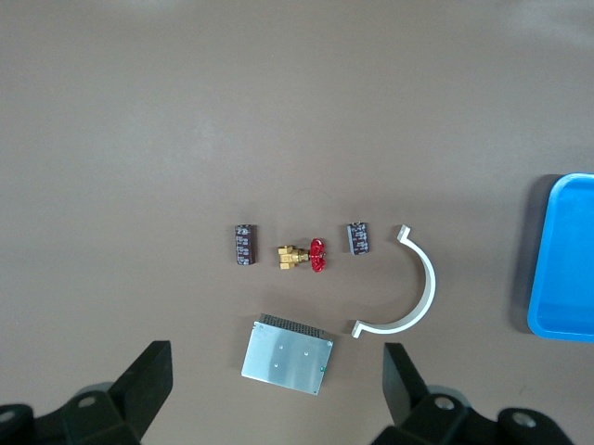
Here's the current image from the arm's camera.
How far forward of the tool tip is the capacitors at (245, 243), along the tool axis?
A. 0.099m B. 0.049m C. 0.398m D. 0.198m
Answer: C. 0.398m
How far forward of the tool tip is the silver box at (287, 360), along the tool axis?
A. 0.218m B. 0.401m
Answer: B. 0.401m
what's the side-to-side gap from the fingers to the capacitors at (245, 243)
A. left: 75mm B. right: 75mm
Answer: A. left: 75mm
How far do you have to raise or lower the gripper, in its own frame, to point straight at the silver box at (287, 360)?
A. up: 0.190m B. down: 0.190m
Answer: B. down: 0.190m
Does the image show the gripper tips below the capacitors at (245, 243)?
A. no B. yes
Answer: B. yes
